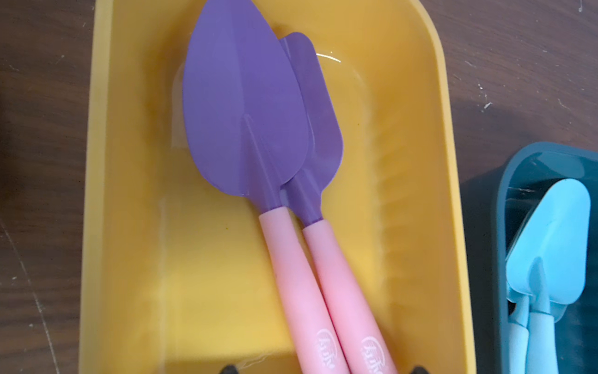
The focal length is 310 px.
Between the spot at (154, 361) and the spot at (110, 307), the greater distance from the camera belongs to the spot at (154, 361).
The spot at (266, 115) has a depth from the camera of 18 cm.
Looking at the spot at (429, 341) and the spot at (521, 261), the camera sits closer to the spot at (429, 341).
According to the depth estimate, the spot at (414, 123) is 18 cm from the camera.
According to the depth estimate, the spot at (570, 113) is 31 cm from the camera.
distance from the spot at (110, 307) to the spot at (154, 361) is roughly 6 cm
